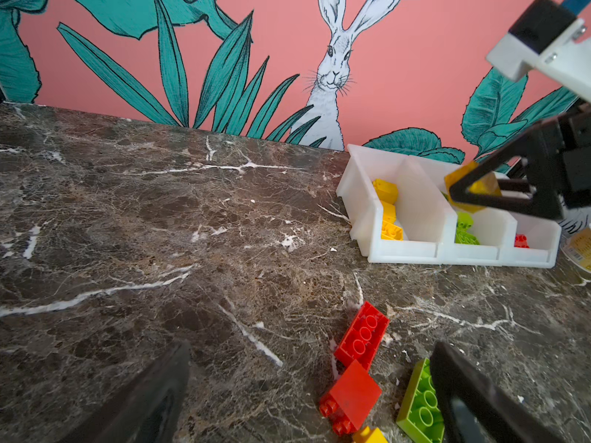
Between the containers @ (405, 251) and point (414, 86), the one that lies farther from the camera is point (414, 86).
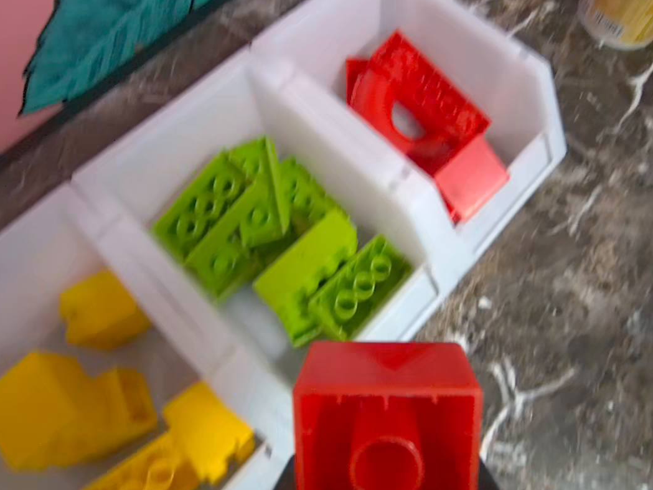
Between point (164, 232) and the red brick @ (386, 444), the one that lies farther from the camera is point (164, 232).
